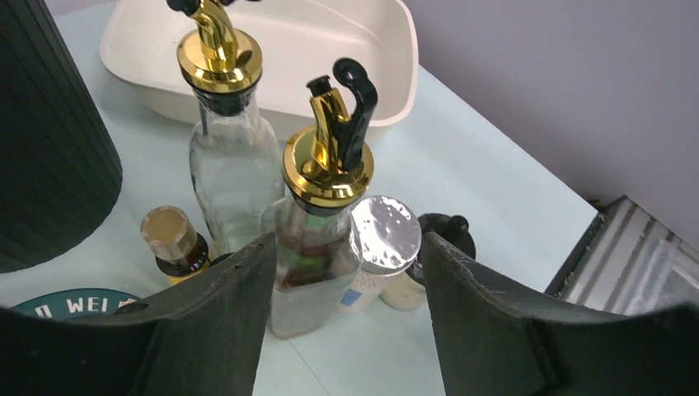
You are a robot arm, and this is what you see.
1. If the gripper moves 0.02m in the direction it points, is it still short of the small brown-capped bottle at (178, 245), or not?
Yes
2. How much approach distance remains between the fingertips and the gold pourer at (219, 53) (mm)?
57mm
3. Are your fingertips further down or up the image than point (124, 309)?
Up
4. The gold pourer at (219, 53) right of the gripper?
No
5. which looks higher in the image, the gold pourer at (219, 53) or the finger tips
The gold pourer at (219, 53)
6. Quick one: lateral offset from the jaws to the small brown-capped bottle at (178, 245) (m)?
0.108m to the left
